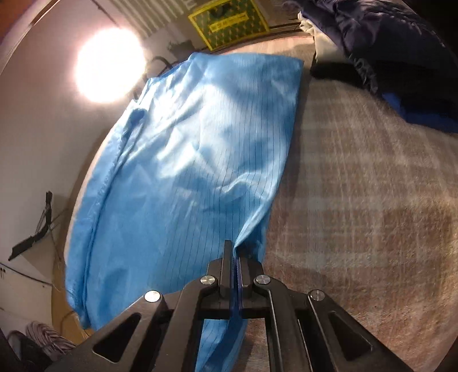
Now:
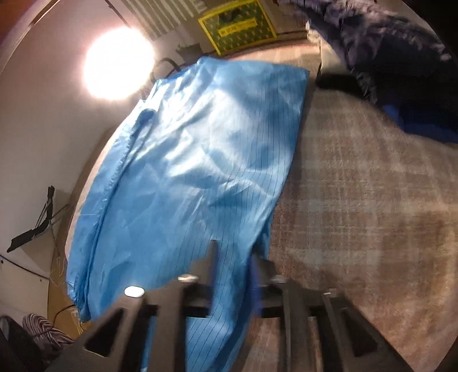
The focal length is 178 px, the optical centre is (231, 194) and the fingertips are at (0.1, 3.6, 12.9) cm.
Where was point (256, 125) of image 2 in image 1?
[248, 119]
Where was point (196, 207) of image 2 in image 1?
[188, 212]
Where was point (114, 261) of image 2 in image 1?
[108, 267]
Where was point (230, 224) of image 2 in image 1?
[223, 228]
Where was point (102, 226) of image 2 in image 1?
[96, 231]
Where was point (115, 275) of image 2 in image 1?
[110, 281]
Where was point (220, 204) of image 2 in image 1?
[215, 209]
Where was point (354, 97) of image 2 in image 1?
[352, 87]
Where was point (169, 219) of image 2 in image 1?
[161, 223]
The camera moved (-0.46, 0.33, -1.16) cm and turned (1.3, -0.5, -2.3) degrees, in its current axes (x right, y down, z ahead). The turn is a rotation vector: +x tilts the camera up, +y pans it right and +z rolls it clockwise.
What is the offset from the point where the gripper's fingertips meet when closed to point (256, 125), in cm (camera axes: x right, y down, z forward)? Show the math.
Same point in image 1: (248, 119)
Lens distortion: small
Corrected for the turn = (248, 119) rotated by (-1.3, 0.5, 2.3) degrees = (252, 124)
Shift in x = 252 - 256 = -4 px, too small to triangulate
Estimated depth ≈ 18.6 cm
Right of the camera ≈ 2.8 cm
Down from the camera ≈ -7.6 cm
Offset = (right, down, depth) - fingertips = (2.8, -7.6, 18.6) - (0.1, 3.6, 12.9) = (2.7, -11.2, 5.7) cm
Between the fingers? no
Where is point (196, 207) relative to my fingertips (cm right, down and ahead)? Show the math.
Same point in image 1: (188, 212)
Lens distortion: small
Corrected for the turn = (188, 212) rotated by (-1.3, 0.5, 2.3) degrees = (189, 214)
Shift in x = 189 - 196 = -7 px, too small to triangulate
Estimated depth ≈ 16.0 cm
Right of the camera = (x - centre x) · depth / focal length = (196 - 231) · 16.0 / 178 = -3.1 cm
Down from the camera = (y - centre y) · depth / focal length = (207 - 194) · 16.0 / 178 = 1.2 cm
Offset = (right, down, depth) - fingertips = (-3.1, 1.2, 16.0) - (0.1, 3.6, 12.9) = (-3.2, -2.4, 3.1) cm
Between the fingers? no
